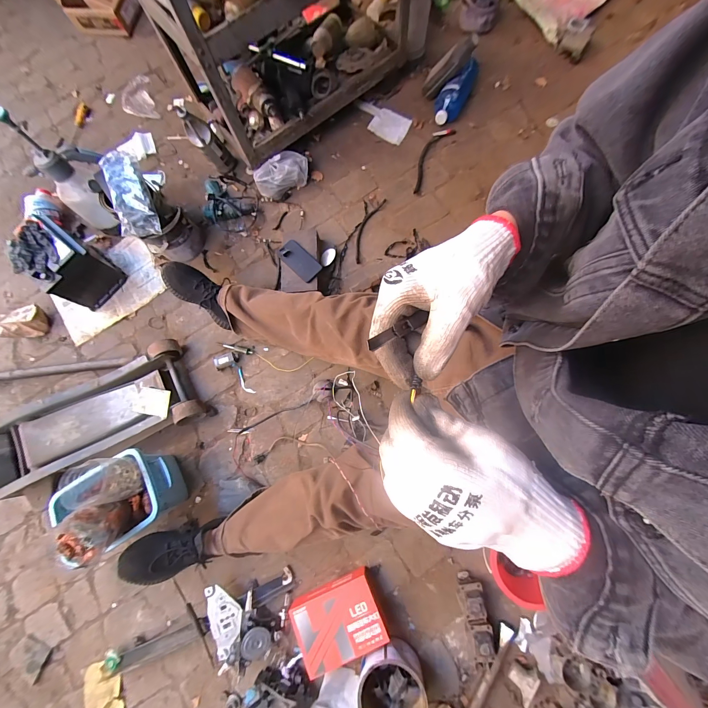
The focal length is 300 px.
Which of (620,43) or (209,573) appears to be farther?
(620,43)

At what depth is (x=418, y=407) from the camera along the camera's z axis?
0.730 feet

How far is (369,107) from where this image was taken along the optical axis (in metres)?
1.11

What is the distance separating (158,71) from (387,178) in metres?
0.94

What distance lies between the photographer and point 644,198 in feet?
0.61

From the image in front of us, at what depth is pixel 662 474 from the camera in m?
0.14

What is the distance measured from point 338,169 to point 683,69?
1.03m

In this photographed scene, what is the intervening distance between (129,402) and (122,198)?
1.862 ft

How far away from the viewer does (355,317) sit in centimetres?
61.7

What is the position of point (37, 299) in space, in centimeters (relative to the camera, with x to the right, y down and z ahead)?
(-102.0, -17.5, 97.5)

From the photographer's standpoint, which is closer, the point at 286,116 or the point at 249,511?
the point at 249,511

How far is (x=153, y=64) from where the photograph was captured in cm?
112.3

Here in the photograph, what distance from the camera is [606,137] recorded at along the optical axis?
0.25 m

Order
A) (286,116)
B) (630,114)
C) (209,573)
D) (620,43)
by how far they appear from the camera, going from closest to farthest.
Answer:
(630,114) → (209,573) → (286,116) → (620,43)

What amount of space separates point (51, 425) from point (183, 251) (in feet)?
2.00

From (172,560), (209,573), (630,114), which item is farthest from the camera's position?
(209,573)

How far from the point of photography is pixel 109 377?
0.87 m

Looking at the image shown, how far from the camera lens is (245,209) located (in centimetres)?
102.3

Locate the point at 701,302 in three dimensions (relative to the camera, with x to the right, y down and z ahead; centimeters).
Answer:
(18.8, -2.8, 16.4)

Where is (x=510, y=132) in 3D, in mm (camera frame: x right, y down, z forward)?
(581, -822, 1121)

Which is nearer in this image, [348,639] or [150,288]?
[348,639]

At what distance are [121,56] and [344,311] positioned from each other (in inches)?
56.57

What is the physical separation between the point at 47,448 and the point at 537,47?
87.06 inches
